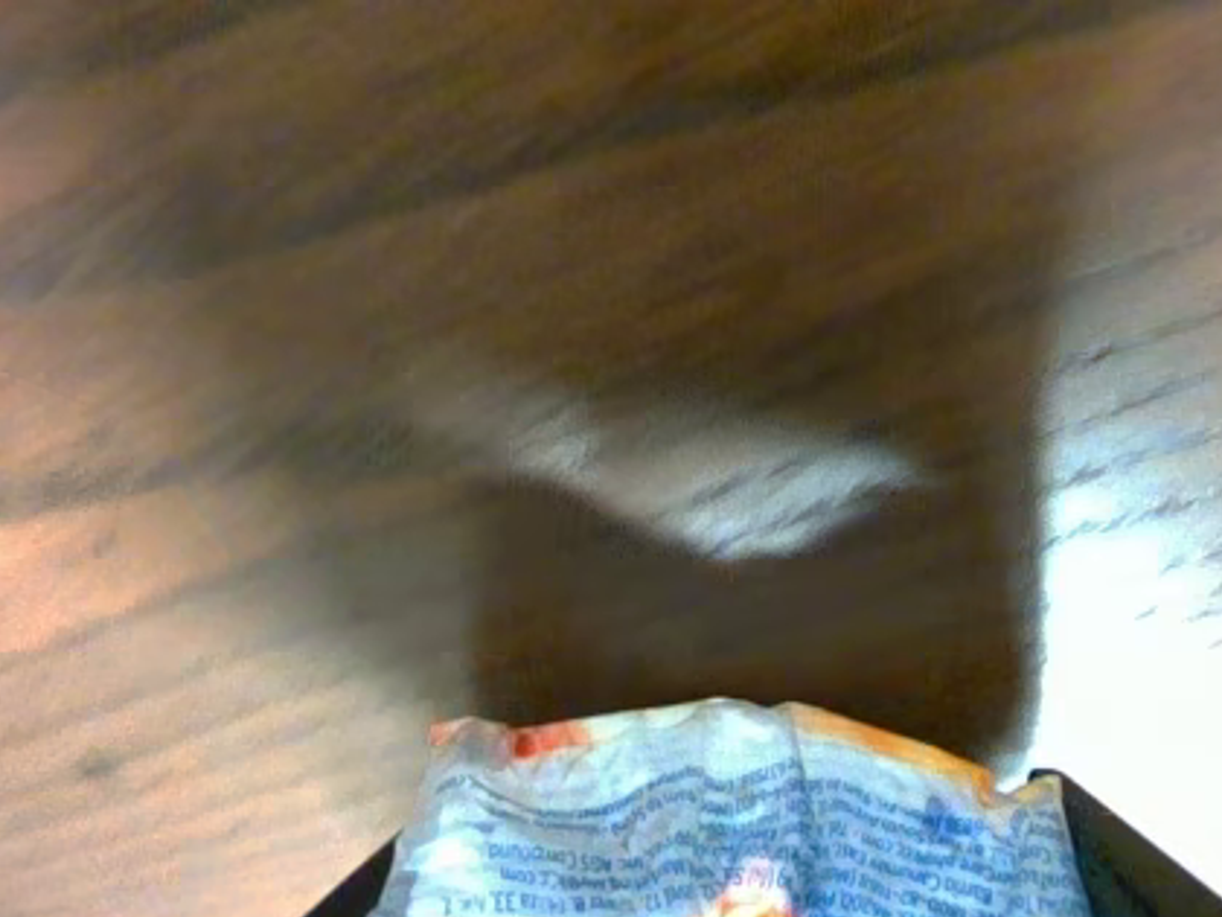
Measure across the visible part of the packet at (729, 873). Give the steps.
True size ≈ 5.5 cm
Opposite edges: (391, 873), (1075, 873)
Apparent size = 1075 − 391 = 684 px
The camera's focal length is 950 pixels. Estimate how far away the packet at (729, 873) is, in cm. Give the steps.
Depth = focal length × true size / apparent size = 950 × 5.5 / 684 = 7.6 cm
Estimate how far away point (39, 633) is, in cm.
9.1
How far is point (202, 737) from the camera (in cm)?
10.0
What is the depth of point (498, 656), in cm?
9.2
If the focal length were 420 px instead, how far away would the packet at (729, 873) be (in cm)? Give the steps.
Depth = focal length × true size / apparent size = 420 × 5.5 / 684 = 3.4 cm
